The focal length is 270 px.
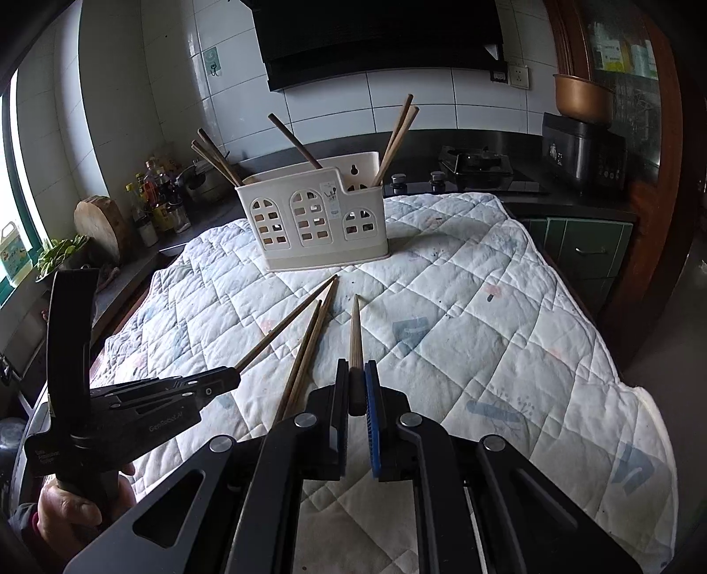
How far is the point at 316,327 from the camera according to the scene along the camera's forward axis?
292mm

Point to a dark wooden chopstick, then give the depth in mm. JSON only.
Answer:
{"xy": [283, 323], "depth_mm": 305}

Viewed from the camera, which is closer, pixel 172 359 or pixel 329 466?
pixel 329 466

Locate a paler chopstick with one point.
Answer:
(355, 331)

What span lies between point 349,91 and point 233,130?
513mm

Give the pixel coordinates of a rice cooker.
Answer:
(583,150)

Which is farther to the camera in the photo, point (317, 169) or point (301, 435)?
point (317, 169)

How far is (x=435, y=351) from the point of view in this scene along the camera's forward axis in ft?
0.81

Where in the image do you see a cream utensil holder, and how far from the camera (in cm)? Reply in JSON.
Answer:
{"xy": [309, 221], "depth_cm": 34.2}

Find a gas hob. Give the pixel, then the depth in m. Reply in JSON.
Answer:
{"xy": [473, 164], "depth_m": 0.687}

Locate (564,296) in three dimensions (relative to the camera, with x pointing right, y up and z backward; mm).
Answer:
(261, 5, -259)

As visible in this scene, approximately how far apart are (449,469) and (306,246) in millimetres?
346

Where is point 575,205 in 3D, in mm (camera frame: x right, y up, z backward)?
(592, 254, -507)

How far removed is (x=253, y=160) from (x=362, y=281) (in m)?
0.96

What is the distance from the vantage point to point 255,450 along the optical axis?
7.0cm

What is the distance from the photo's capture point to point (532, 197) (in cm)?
55.2

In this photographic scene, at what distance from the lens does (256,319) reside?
0.33m

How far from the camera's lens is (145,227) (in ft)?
2.39

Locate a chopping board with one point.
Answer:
(100, 225)

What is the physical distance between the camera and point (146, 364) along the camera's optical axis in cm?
29.3

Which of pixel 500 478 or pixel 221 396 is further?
pixel 221 396

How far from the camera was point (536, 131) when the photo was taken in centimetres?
78.3

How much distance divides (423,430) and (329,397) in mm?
37
